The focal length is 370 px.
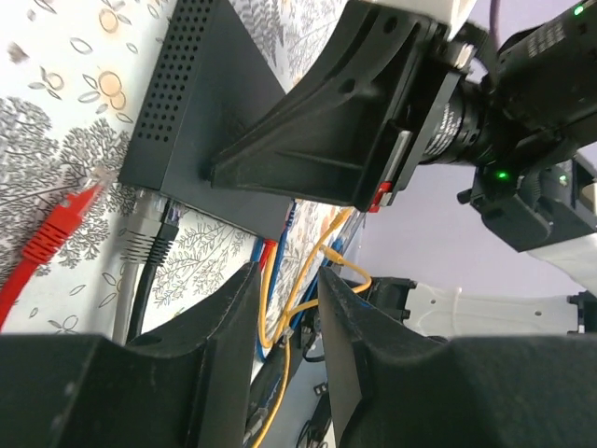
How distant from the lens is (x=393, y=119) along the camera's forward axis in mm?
185

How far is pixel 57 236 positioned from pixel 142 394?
120mm

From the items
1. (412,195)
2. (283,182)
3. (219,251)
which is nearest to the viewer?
(283,182)

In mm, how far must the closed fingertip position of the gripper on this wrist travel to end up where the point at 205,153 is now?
78

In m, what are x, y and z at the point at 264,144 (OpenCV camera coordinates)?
(-0.013, -0.041, 0.179)

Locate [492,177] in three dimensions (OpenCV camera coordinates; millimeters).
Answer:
(143, -35, 257)

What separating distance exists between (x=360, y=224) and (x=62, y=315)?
27.39 inches

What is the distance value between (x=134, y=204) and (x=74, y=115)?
0.05m

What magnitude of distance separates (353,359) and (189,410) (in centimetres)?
2.7

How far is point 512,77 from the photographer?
20.4 centimetres

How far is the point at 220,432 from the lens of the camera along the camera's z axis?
0.237ft

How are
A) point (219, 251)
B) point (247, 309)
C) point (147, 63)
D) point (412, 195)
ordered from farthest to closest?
point (412, 195), point (219, 251), point (147, 63), point (247, 309)

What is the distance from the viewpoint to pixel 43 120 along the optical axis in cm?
13.0

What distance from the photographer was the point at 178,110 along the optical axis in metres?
0.17

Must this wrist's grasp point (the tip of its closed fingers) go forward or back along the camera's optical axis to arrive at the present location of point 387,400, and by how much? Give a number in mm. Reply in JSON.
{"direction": "back", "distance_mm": 98}

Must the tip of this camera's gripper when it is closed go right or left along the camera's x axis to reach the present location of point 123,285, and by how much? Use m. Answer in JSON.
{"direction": "left", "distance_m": 0.078}

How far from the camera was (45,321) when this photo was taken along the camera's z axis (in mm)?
148

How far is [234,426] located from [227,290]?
3.8 centimetres

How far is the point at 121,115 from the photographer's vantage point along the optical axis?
0.16 m

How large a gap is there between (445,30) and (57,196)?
0.608 feet

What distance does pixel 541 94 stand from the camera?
0.20m

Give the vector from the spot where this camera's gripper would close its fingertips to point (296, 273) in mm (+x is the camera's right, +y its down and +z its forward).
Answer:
(8, 40, 306)

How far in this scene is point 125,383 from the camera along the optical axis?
0.118 ft

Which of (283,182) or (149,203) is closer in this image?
(149,203)

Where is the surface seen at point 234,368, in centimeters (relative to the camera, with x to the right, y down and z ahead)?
(-1.2, 3.1, 8.0)

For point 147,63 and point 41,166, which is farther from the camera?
point 147,63

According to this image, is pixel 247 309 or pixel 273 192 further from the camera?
pixel 273 192
